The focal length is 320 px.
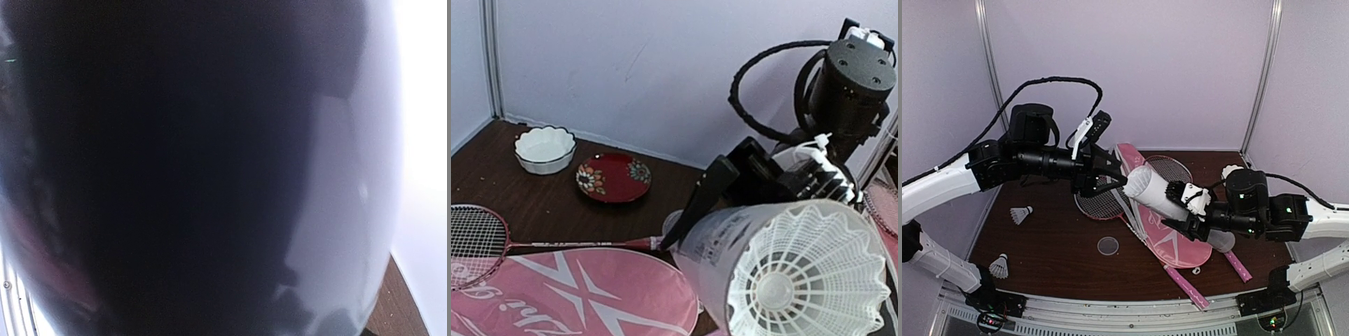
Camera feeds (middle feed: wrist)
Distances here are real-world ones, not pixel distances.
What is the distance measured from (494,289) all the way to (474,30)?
2.035 ft

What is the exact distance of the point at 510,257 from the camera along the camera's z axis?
0.452 metres

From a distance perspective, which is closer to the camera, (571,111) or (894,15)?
(894,15)

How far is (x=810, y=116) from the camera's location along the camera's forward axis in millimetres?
245

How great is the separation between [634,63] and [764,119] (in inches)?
12.55

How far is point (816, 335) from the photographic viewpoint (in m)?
0.106

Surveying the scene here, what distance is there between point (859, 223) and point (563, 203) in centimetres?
55.8

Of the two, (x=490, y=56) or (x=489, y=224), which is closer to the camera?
(x=489, y=224)

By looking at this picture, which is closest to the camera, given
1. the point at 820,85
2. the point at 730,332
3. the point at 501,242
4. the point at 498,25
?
the point at 730,332

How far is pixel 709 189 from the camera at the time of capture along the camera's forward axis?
216 millimetres

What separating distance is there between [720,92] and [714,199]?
51.4 centimetres

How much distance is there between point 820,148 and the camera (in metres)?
0.183

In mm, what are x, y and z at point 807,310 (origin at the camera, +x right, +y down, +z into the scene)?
(57, 59, 117)

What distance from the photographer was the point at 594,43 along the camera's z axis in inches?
26.74

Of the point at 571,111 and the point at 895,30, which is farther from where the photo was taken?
the point at 571,111

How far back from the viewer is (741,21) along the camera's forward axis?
23.27 inches

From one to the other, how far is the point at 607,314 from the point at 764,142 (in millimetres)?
502

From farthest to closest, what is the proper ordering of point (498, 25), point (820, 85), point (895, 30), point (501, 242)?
1. point (498, 25)
2. point (895, 30)
3. point (501, 242)
4. point (820, 85)

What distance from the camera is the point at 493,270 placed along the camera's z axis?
0.424 metres

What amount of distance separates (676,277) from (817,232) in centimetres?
38.8

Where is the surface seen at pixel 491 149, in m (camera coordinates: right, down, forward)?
(-0.437, -0.052, 0.671)

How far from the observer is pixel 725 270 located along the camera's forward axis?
9.8 centimetres

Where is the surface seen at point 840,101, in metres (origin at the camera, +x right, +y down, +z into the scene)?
(0.120, -0.050, 0.205)
